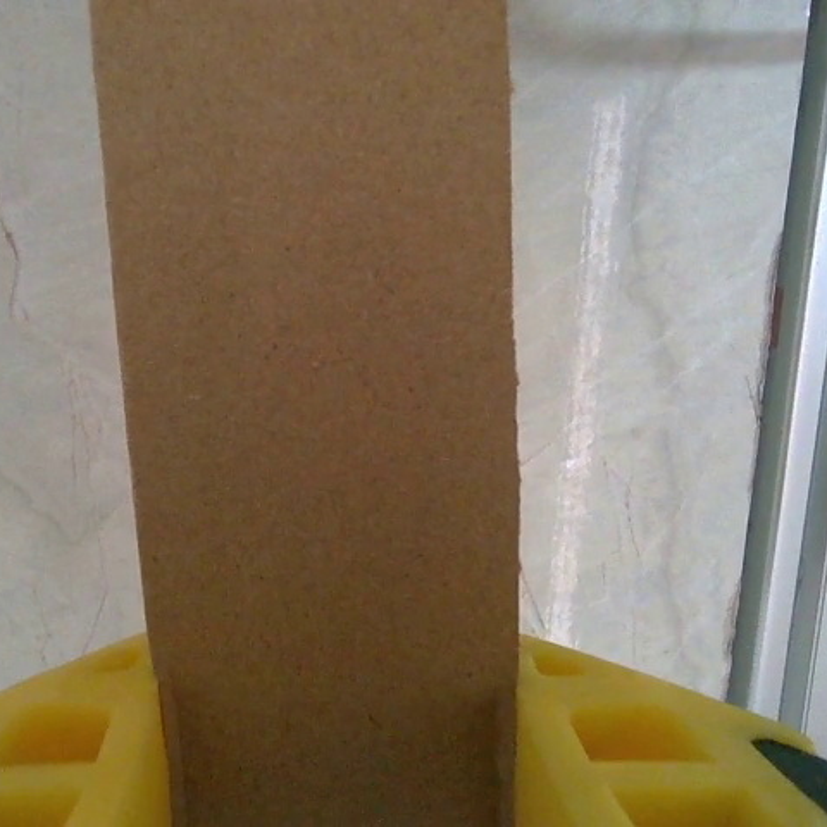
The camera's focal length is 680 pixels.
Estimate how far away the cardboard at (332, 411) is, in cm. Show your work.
Actual size ≈ 4.0 cm
Edges: (127, 417), (515, 407)
Apparent size = √((515 - 127)² + (417 - 407)²) = 388 px
Depth = focal length · actual size / apparent size = 680 · 4.0 / 388 = 7.0 cm
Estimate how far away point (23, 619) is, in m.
0.218
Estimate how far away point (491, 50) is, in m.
0.065
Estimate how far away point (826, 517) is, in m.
0.216
